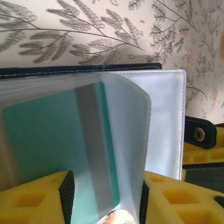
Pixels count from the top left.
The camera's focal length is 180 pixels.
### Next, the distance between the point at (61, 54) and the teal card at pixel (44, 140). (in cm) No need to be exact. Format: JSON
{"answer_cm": 5}

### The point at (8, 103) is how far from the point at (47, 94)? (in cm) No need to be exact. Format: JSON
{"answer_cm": 2}

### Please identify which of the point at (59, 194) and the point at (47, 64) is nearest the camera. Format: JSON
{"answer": "point at (59, 194)"}

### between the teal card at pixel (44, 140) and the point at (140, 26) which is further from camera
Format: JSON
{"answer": "point at (140, 26)"}

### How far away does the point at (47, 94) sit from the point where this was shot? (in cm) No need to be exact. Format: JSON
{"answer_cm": 9}

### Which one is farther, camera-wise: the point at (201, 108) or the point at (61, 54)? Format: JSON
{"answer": "point at (201, 108)"}

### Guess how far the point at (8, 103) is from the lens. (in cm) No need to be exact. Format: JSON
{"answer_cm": 8}

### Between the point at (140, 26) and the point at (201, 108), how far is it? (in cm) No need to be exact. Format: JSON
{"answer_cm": 14}

